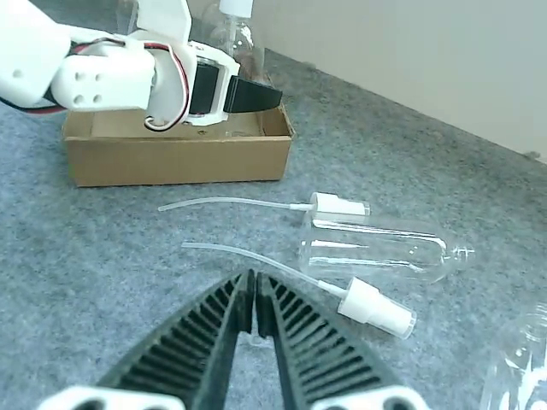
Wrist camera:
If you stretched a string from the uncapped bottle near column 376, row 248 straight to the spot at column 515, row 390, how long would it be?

11.3 cm.

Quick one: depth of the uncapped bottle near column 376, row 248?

27.3 cm.

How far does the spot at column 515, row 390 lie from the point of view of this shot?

21.2 cm.

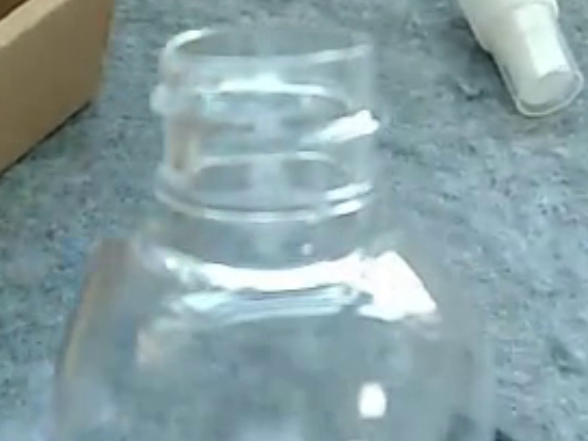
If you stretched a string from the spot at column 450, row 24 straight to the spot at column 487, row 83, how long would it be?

2.4 cm.

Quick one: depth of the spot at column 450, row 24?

29.2 cm.

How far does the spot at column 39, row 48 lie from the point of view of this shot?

19.8 cm.

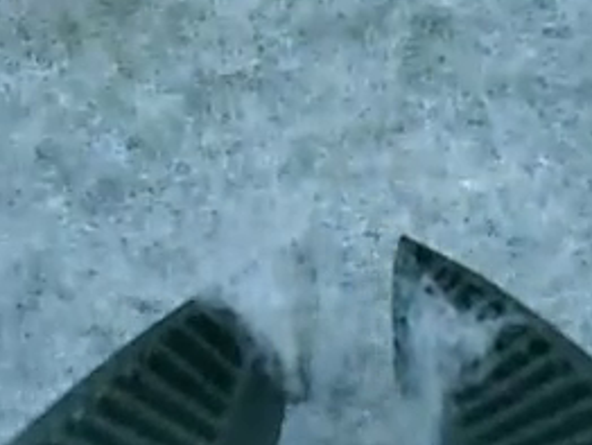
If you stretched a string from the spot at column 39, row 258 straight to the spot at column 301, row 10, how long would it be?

5.0 cm.

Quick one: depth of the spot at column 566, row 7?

13.0 cm.

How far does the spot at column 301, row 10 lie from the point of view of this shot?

13.8 cm.

